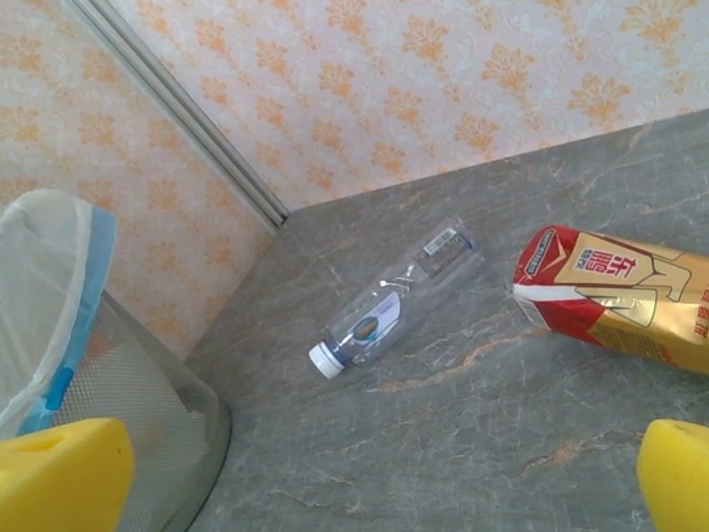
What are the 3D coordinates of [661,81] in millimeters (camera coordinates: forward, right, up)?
(450, 283, 170)

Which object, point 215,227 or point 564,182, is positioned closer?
point 564,182

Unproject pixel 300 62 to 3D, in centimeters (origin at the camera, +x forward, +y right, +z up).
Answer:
(64.4, -6.8, 25.8)

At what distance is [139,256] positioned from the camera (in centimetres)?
76.5

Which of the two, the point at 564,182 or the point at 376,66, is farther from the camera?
the point at 376,66

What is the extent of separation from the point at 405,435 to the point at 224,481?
19.5cm

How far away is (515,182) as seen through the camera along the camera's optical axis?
1.762 feet

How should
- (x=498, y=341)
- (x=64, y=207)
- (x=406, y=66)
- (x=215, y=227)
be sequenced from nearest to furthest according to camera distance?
(x=498, y=341) → (x=64, y=207) → (x=406, y=66) → (x=215, y=227)

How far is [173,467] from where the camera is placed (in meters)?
0.467

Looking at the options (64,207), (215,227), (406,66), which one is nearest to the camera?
(64,207)

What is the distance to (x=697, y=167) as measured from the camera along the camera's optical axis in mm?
400

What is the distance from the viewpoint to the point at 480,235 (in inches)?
20.14

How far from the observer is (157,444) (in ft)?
1.511

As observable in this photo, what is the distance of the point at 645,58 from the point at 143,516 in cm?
59.6

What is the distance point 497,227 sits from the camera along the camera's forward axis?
504 mm

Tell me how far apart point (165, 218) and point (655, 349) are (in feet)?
2.292

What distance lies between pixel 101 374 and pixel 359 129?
1.399 ft

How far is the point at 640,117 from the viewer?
1.584 feet

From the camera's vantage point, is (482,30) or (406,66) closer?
(482,30)

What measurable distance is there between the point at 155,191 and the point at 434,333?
52.7 cm

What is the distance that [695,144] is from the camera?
1.372ft

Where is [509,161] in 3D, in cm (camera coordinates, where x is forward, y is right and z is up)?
(57.5, 17.7, 12.0)

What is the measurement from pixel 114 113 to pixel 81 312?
17.15 inches
